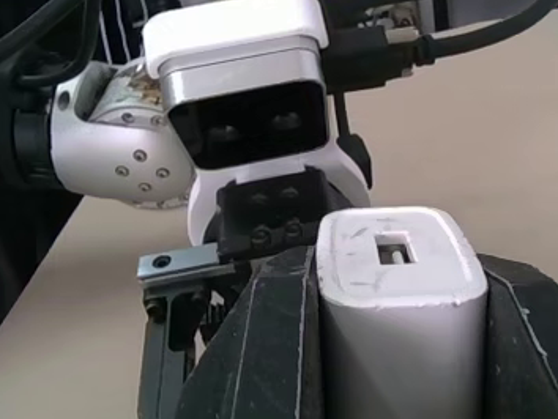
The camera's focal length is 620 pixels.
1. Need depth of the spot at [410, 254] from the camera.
3.4 inches
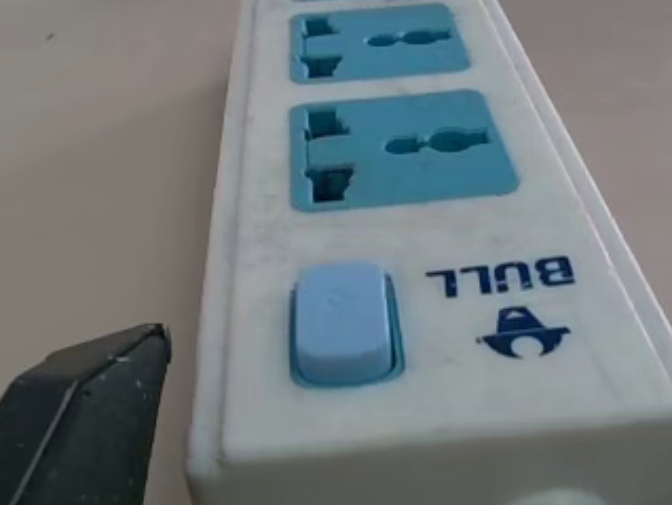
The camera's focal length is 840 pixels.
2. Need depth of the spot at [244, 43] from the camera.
6.7 inches
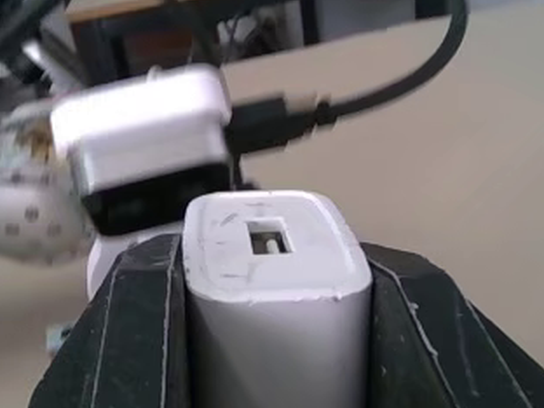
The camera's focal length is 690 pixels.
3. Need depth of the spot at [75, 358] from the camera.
2.5 inches
